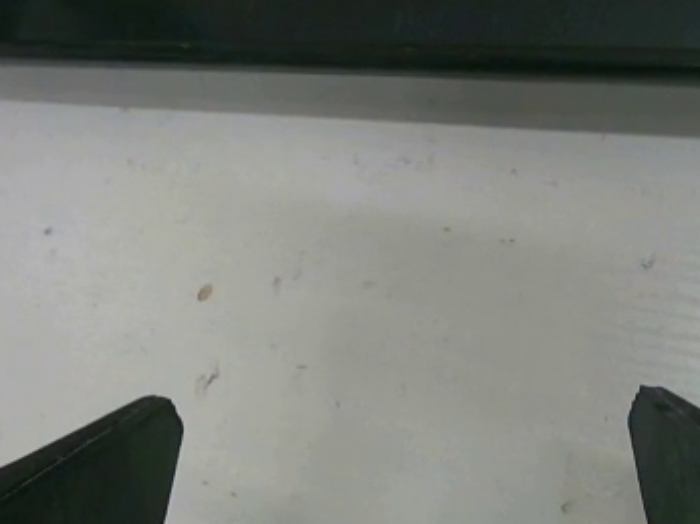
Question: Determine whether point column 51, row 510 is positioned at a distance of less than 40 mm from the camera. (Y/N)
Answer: N.

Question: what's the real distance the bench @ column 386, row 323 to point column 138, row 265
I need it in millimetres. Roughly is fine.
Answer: 89 mm.

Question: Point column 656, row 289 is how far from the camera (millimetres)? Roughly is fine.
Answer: 191 mm.

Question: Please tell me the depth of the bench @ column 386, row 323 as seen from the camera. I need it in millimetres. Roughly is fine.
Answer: 218 mm.

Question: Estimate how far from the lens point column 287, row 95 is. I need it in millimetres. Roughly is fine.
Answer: 256 mm.

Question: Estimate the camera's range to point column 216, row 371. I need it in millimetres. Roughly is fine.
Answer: 236 mm.

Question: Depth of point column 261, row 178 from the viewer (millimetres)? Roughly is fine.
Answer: 251 mm.

